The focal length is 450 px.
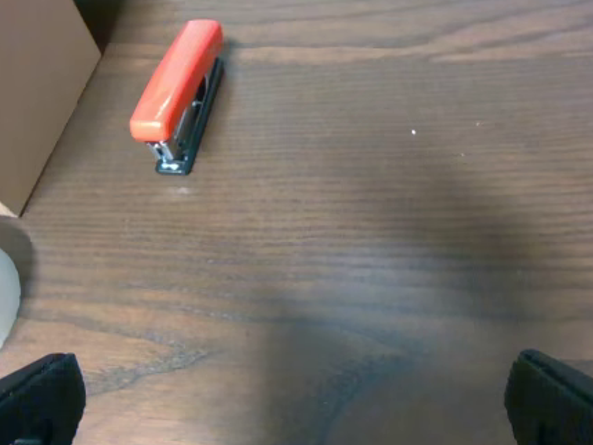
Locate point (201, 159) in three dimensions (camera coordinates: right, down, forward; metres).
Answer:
(-0.053, -0.035, 0.250)

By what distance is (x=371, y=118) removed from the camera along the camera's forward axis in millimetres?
254

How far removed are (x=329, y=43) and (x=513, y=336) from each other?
0.207 m

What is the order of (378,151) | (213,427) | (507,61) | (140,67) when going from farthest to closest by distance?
(140,67)
(507,61)
(378,151)
(213,427)

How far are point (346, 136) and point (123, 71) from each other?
0.522 ft

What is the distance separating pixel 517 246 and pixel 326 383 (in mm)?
107

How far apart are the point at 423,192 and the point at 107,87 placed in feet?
0.688

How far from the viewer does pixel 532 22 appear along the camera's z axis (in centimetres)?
28.5

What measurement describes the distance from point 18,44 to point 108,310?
0.490 feet

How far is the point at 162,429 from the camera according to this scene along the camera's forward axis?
0.584 feet

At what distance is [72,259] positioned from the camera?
223mm

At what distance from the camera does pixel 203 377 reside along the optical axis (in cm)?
18.7

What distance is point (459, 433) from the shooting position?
0.553 feet

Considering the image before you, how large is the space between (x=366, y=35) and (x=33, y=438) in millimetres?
282

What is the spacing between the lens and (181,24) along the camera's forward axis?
0.317m

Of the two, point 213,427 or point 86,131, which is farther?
point 86,131

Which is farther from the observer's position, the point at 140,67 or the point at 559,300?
the point at 140,67

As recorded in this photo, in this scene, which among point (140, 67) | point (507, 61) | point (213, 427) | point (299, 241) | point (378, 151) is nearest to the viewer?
point (213, 427)

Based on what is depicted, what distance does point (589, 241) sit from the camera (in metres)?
0.204

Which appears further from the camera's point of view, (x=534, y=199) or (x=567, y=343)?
(x=534, y=199)

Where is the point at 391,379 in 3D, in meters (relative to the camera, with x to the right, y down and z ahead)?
(0.038, 0.063, 0.181)

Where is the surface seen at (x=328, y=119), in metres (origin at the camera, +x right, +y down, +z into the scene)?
(0.018, -0.059, 0.257)

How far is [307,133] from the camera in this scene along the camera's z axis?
252 millimetres
